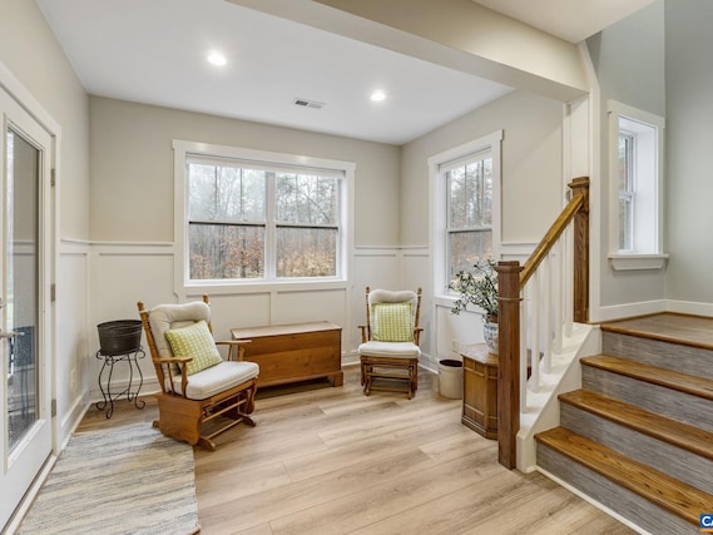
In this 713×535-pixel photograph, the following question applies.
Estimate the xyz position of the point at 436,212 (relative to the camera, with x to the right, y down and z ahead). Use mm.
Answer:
(888, -618, 3910)

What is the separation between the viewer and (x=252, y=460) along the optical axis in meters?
2.19

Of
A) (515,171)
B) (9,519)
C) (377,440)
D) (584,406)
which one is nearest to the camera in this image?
(9,519)

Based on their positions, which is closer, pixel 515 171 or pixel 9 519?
pixel 9 519

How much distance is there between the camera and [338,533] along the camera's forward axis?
5.32 feet

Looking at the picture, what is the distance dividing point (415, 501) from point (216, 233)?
2968 millimetres

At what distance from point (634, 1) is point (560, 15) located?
1.15ft

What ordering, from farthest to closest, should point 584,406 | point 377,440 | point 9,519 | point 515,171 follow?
point 515,171
point 377,440
point 584,406
point 9,519

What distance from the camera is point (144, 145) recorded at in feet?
10.4

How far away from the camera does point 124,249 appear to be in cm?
309

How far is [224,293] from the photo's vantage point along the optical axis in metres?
3.50

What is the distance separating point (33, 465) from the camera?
1846mm

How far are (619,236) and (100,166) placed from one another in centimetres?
441

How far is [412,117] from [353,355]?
2.76m

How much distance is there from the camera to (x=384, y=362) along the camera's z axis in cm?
332

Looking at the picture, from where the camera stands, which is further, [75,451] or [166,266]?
[166,266]

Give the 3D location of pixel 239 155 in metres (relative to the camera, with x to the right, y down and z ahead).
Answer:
(-1.23, -1.17, 3.56)

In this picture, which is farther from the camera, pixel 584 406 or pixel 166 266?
pixel 166 266

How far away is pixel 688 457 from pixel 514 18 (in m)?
2.48

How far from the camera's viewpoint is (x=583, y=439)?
208 centimetres

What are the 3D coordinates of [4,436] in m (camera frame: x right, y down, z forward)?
(-1.65, 0.79, 1.54)

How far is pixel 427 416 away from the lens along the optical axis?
2854 millimetres

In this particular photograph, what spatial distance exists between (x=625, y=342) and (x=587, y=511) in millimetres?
1079
